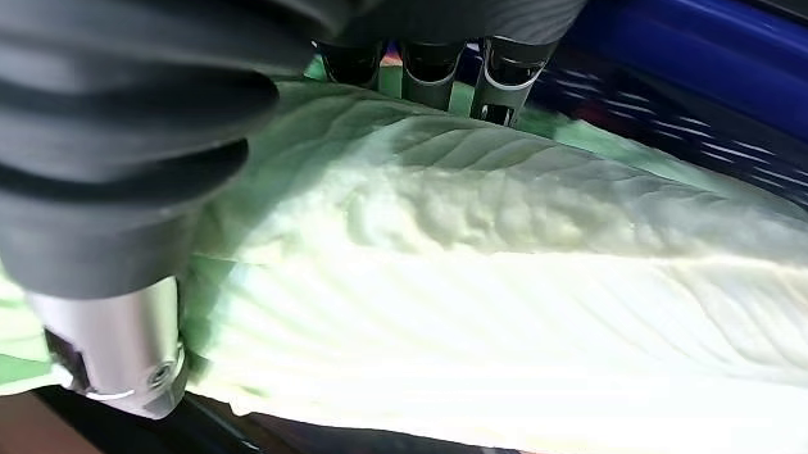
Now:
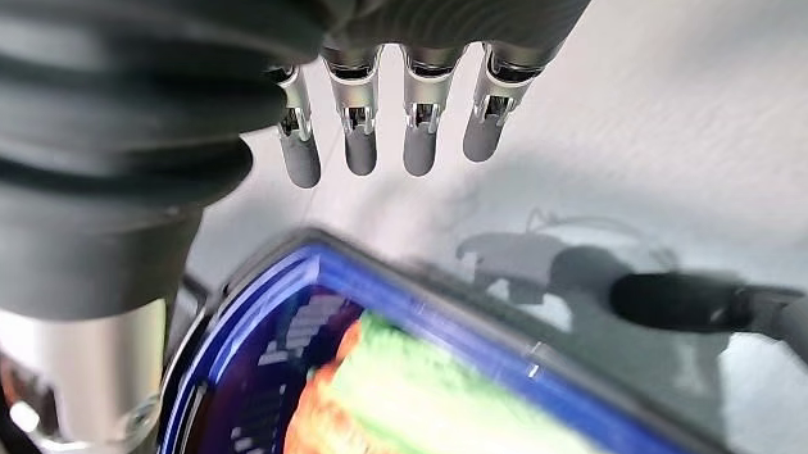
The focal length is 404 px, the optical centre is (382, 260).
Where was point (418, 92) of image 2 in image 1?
moved
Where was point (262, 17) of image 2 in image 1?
on the gripper
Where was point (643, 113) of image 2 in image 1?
out of view
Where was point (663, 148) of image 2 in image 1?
out of view
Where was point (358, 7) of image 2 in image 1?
on the gripper
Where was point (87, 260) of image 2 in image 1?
on the gripper
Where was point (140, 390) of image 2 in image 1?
on the gripper
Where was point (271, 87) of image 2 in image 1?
on the gripper
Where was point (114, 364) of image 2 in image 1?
on the gripper
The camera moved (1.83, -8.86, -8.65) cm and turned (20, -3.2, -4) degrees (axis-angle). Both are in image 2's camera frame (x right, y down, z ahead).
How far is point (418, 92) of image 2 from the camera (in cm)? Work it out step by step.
Match in image 1: it moved, so can't triangulate
Depth by eye ≈ 15.3 cm
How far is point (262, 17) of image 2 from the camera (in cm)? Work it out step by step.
Match in image 1: it moves with the camera, so can't triangulate
Depth by eye ≈ 4.9 cm
